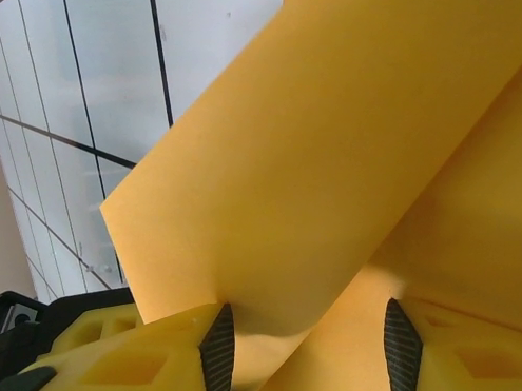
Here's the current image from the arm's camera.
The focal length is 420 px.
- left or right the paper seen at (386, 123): right
